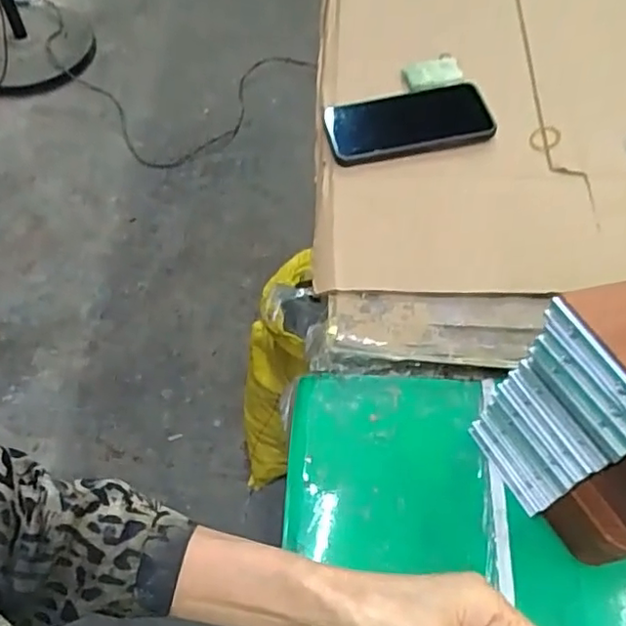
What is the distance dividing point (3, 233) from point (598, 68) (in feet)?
4.345

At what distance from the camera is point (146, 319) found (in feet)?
4.481

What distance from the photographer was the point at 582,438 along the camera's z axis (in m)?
0.359

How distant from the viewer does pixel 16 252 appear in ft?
4.853

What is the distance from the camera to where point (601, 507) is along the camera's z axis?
0.365 metres

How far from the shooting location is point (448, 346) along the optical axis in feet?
1.685

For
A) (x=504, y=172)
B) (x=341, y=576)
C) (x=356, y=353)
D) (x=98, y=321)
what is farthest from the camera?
(x=98, y=321)

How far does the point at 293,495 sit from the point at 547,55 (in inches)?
33.67

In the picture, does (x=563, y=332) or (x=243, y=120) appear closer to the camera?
(x=563, y=332)

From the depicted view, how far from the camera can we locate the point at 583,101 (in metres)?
0.997

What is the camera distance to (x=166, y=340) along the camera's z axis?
134.0 cm

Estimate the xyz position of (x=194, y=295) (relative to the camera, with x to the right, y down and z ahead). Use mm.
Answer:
(-281, -37, 1421)

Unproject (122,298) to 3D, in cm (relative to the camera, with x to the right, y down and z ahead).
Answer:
(-44.6, -3.1, 139.3)

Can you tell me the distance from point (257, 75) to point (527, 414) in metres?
1.615

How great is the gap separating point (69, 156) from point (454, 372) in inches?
59.81

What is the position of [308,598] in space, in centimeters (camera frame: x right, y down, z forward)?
(-0.2, 13.7, 27.3)

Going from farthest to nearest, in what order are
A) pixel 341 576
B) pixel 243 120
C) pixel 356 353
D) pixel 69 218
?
pixel 243 120 > pixel 69 218 > pixel 356 353 > pixel 341 576

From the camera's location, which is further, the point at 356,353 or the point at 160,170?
the point at 160,170

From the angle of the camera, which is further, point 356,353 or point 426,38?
point 426,38

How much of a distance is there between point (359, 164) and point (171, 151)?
1214 millimetres

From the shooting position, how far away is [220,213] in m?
1.581

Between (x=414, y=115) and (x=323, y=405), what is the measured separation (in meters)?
0.344

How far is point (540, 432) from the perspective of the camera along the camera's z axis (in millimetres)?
391
